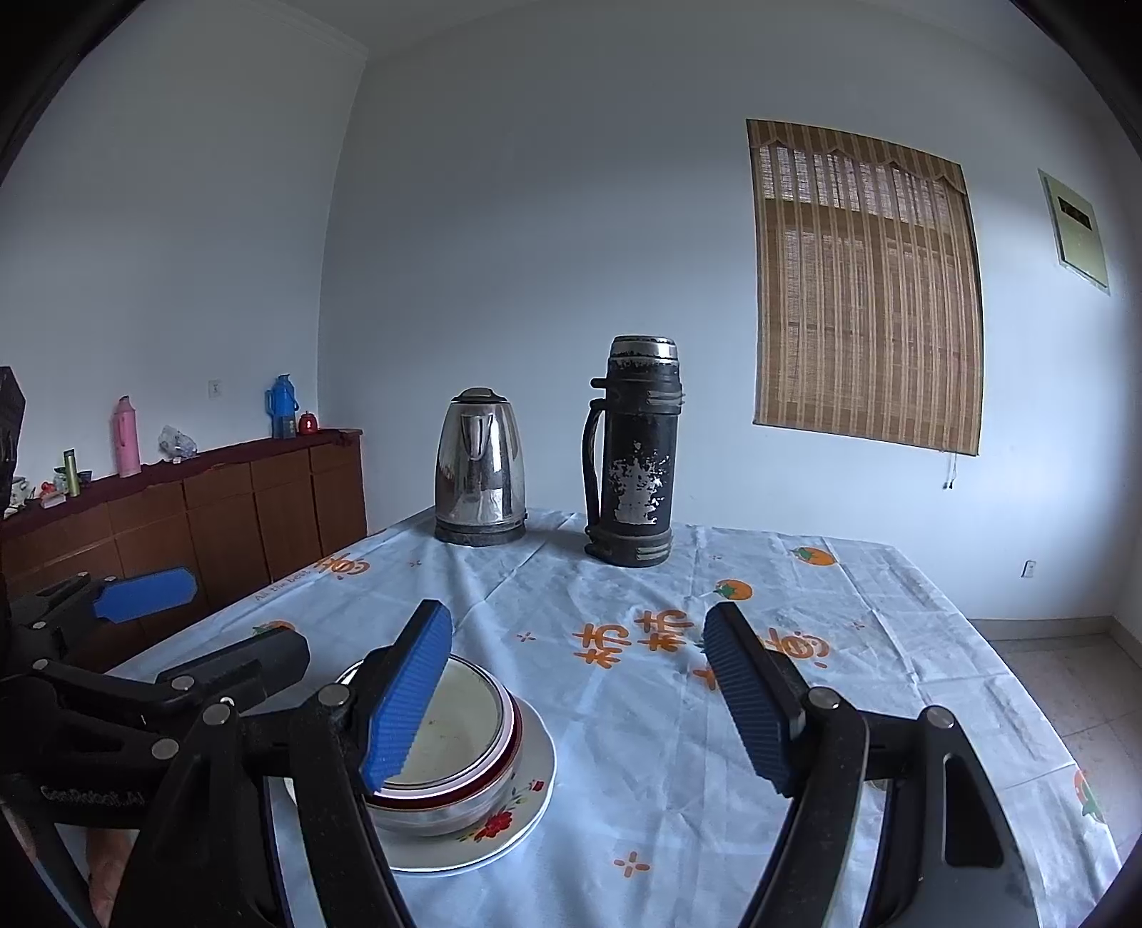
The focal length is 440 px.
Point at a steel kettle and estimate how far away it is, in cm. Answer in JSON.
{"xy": [482, 455], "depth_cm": 68.3}
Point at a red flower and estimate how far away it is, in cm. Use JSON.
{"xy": [501, 819], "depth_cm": 19.3}
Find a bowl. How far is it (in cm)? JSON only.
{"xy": [457, 772], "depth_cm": 17.5}
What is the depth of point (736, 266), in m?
1.602
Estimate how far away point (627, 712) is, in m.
0.335
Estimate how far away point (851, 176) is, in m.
1.334
